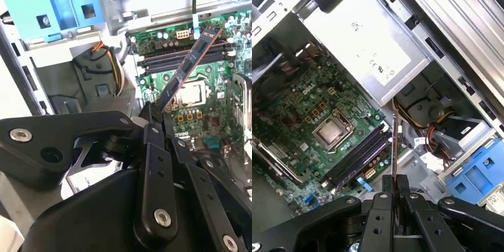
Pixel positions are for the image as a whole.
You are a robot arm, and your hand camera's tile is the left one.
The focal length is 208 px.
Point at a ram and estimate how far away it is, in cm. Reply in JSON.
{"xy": [189, 68], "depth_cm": 15.0}
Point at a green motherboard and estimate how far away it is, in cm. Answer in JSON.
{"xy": [233, 74], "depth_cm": 34.5}
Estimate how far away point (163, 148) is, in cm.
11.0
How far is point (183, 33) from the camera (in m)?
0.32
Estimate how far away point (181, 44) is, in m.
0.34
